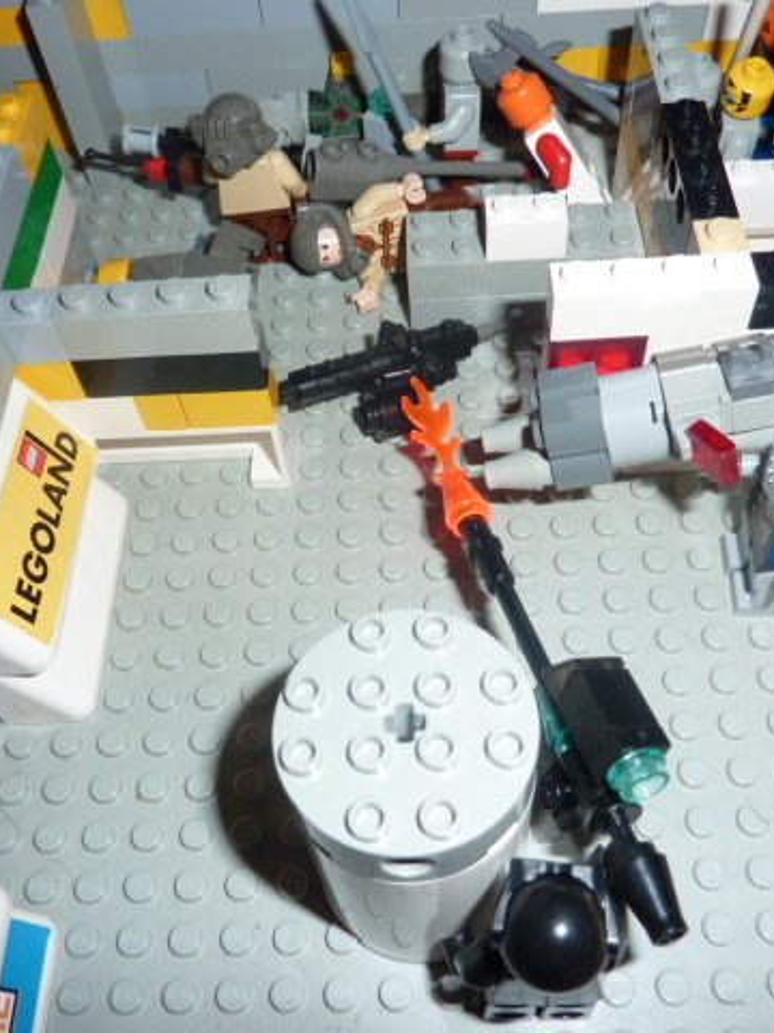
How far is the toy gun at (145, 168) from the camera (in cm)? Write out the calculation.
Edges: (85, 166), (203, 172)
True span ≈ 3.0 cm
Span in pixels = √((203 - 85)² + (172 - 166)²) = 118 px
Focal length ≈ 990 px
Depth = focal length × true span / span in pixels = 990 × 3.0 / 118 = 25.2 cm
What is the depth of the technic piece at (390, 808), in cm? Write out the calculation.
Edges: (405, 610), (405, 963)
True span ≈ 4.8 cm
Span in pixels = 963 - 610 = 353 px
Depth = focal length × true span / span in pixels = 990 × 4.8 / 353 = 13.5 cm
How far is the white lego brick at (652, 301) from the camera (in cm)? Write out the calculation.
Edges: (547, 315), (755, 304)
True span ≈ 3.4 cm
Span in pixels = √((755 - 547)² + (315 - 304)²) = 208 px
Depth = focal length × true span / span in pixels = 990 × 3.4 / 208 = 16.2 cm
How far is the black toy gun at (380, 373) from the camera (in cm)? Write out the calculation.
Edges: (290, 410), (457, 319)
True span ≈ 3.9 cm
Span in pixels = √((457 - 290)² + (410 - 319)²) = 190 px
Depth = focal length × true span / span in pixels = 990 × 3.9 / 190 = 20.3 cm
